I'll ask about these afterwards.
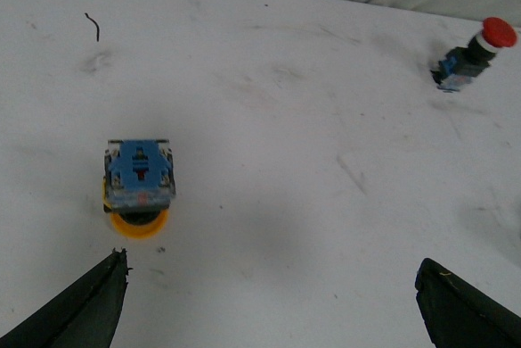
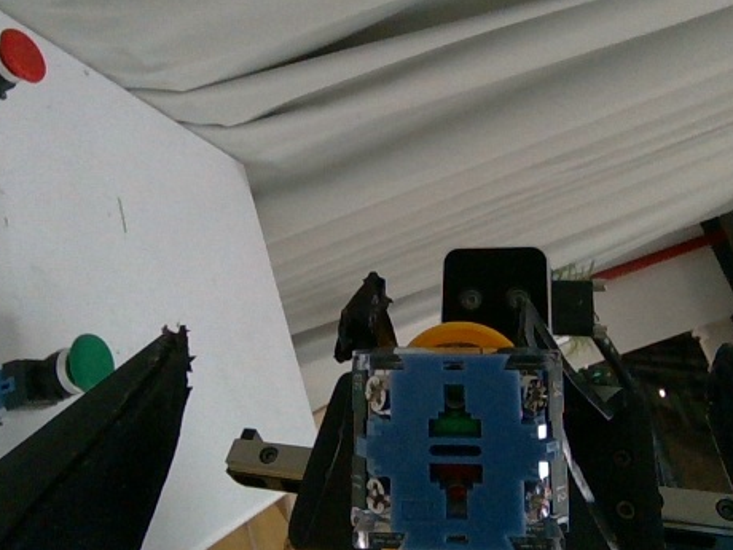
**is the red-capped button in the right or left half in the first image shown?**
Right.

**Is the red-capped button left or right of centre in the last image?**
Left.

